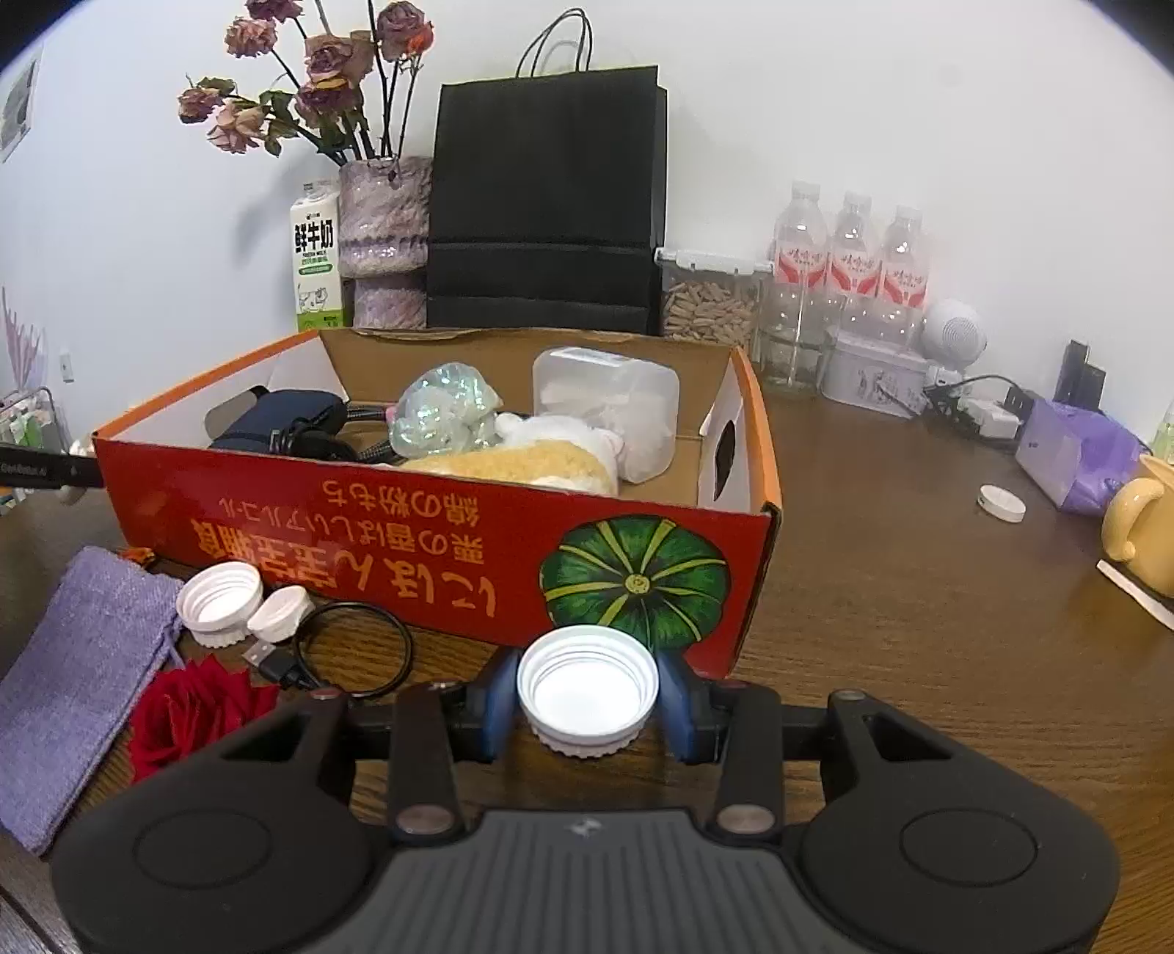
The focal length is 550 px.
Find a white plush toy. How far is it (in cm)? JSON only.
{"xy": [560, 452], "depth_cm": 20.5}
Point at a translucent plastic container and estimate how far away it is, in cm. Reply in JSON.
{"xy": [625, 395], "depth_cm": 29.2}
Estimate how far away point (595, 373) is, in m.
0.30
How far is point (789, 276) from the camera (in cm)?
50.9
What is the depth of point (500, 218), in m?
0.51
